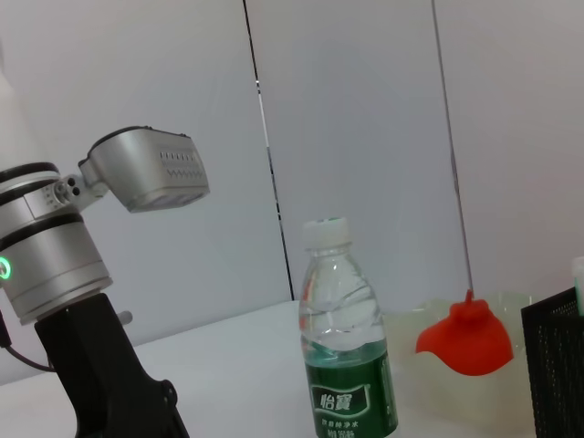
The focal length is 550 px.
The estimated depth of the point at (329, 245) from the camera is 380mm.
The estimated depth of the point at (34, 70) from the camera is 785mm.
The estimated depth of the bottle near (346, 350) from the camera is 373mm.
